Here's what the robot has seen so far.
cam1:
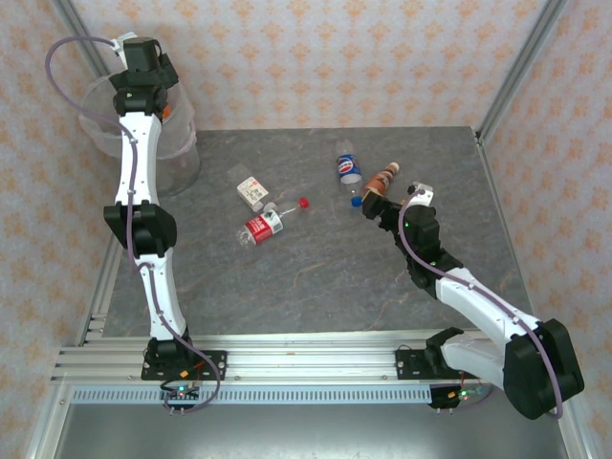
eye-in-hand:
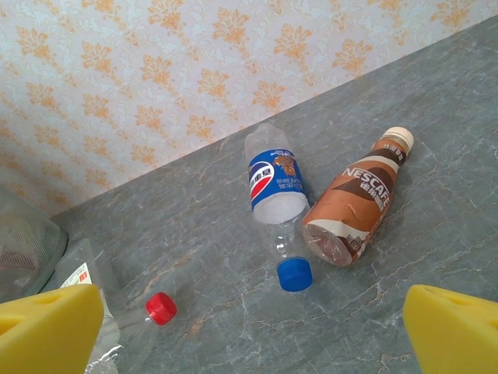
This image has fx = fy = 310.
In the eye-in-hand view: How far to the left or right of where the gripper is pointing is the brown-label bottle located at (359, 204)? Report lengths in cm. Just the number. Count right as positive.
9.2
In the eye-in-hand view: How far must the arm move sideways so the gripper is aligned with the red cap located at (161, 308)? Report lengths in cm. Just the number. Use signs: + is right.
-9.5
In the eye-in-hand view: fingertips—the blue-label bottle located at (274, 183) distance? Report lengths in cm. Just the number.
24.5
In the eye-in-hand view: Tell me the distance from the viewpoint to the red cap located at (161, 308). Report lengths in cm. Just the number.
31.6
